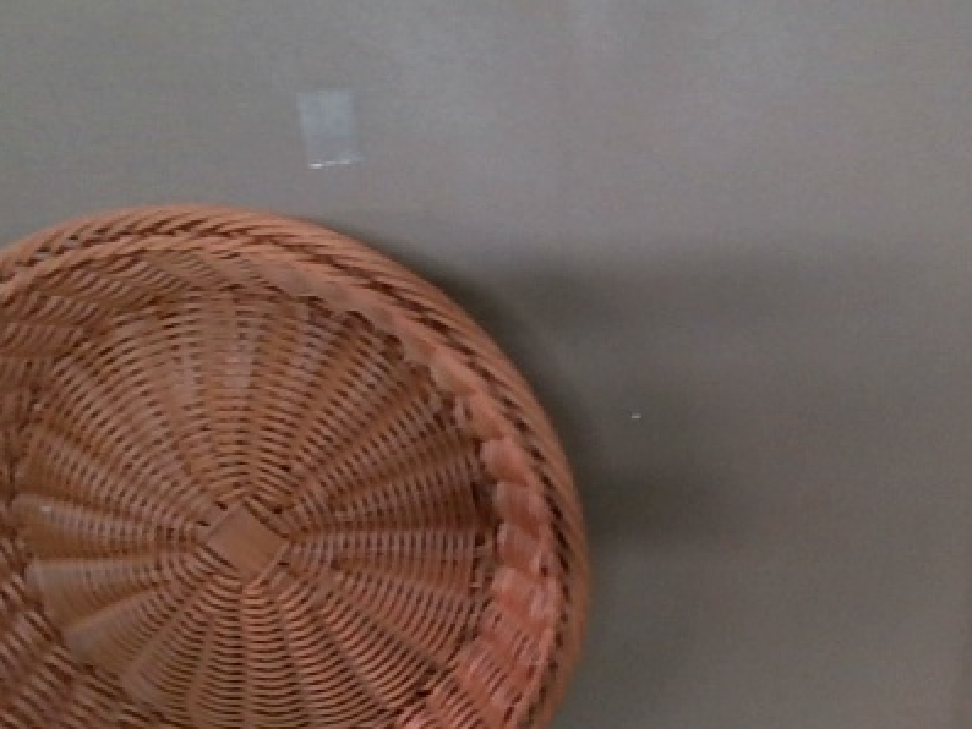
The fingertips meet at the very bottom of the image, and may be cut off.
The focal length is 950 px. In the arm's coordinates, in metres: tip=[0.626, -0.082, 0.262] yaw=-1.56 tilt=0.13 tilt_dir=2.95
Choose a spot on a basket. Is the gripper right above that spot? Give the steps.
Basket: at (231, 551)
Spot straight below the gripper: (509, 400)
Gap right in the picture ≈ -0.128 m
Gap up in the picture ≈ -0.081 m
Picture right, in the arm's axes = (cos(yaw), sin(yaw)) = (cos(-1.56), sin(-1.56)) = (0.011, -1.000)
Picture up, in the arm's axes = (-sin(yaw), cos(yaw)) = (1.000, 0.011)
Move = gap right * picture right + gap up * picture up = -0.128 * (0.011, -1.000) + (-0.081) * (1.000, 0.011) = (-0.082, 0.127) m
New position = tip + move = (0.626, -0.082) + (-0.082, 0.127) = (0.544, 0.045) m
Length of the move = sqrt((-0.082)^2 + 0.127^2) = 0.151 m
Lined up (within 0.02 m)? 0.151 >= 0.02, so no
